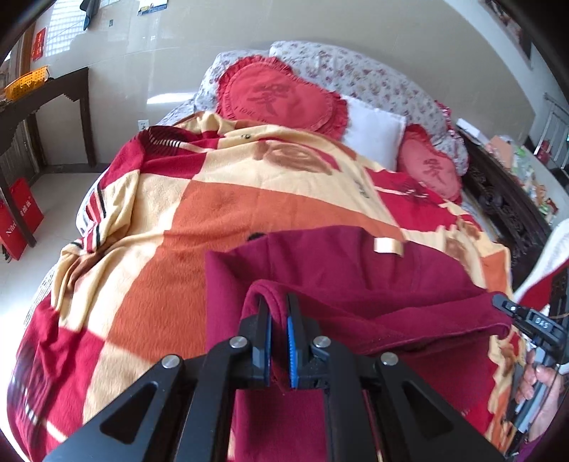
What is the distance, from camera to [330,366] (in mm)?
65

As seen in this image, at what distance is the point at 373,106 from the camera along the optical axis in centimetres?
67.7

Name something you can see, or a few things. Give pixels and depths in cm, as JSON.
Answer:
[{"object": "maroon garment", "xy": [356, 284], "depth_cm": 23.8}, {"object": "blanket", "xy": [221, 220], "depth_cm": 24.5}, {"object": "white pillow", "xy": [373, 132], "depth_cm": 62.8}]

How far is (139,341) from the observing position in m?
0.16

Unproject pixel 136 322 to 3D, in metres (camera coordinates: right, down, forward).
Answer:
(-0.130, 0.074, 0.165)

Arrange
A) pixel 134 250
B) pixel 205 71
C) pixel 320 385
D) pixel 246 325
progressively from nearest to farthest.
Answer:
pixel 320 385, pixel 246 325, pixel 134 250, pixel 205 71

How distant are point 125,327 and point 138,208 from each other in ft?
0.51

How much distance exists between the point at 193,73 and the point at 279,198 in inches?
42.83

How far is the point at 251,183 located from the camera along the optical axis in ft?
0.96

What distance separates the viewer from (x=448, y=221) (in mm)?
367

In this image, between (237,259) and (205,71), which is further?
(205,71)

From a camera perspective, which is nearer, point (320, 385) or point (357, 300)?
point (320, 385)

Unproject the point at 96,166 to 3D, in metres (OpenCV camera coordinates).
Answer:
(-1.335, -0.573, 1.150)

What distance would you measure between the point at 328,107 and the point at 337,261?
566 mm

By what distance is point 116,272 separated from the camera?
191 millimetres

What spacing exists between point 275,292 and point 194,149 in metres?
0.33

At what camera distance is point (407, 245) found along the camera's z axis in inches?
10.57

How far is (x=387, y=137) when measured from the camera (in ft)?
2.12
